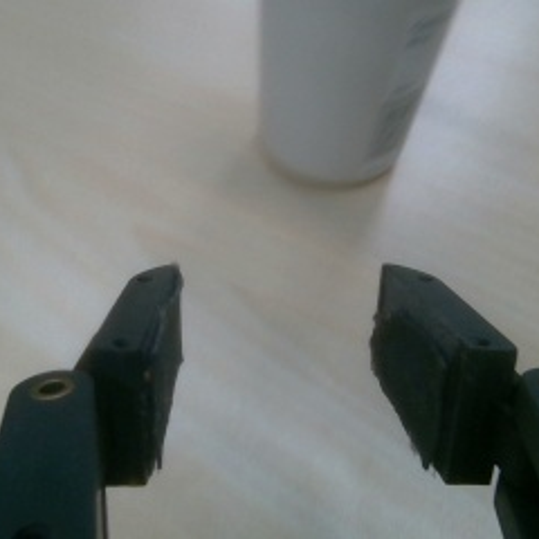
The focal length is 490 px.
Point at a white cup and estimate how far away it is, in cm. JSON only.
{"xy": [349, 50], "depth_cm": 16.9}
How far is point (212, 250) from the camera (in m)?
0.203
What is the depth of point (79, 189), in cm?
22.3
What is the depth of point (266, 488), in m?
0.150
